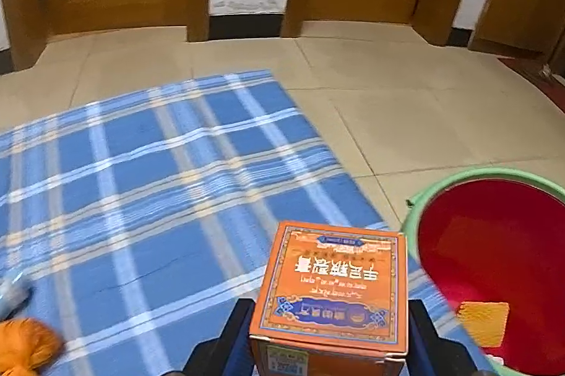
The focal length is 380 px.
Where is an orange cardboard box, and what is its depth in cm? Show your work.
Location: (330, 316)
Endpoints: (256, 304), (407, 319)
Size in the image = √((407 − 256)² + (319 − 304)²) = 152 px
Actual size ≈ 4.4 cm
Depth = focal length × actual size ÷ size in the image = 380 × 4.4 ÷ 152 = 11.0 cm
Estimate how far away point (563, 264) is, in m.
0.394
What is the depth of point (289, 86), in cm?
141.1
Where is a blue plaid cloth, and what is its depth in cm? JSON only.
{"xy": [141, 208], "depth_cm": 25.4}
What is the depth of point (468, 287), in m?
0.528
